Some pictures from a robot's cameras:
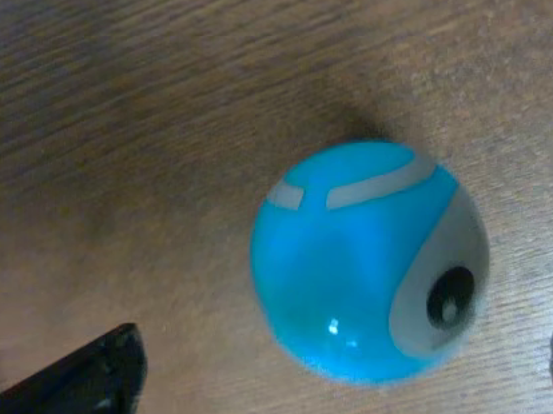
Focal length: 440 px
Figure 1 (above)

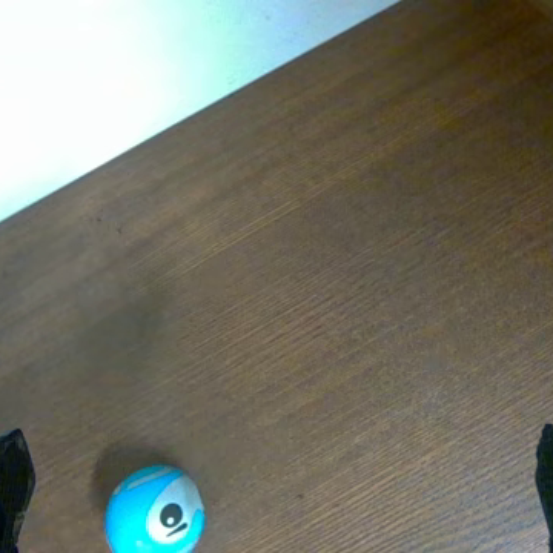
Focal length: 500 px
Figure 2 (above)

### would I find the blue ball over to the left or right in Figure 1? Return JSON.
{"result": "right"}

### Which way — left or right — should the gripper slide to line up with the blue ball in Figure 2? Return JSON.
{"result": "left"}

